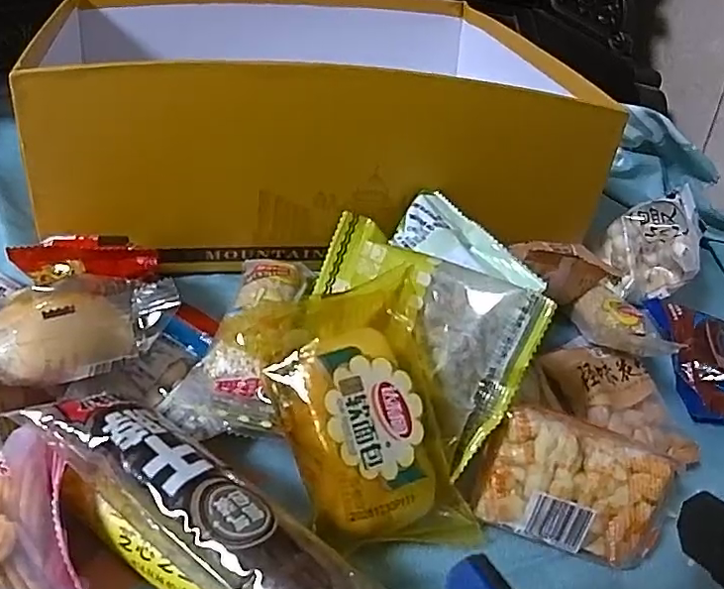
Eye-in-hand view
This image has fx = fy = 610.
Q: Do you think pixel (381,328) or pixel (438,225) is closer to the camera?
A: Pixel (381,328).
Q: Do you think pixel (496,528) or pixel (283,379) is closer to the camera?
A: Pixel (283,379).
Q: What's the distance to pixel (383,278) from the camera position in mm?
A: 246 mm.
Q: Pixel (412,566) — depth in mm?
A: 216 mm.
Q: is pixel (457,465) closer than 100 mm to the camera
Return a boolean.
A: False
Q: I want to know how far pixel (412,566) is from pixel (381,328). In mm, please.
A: 91 mm.
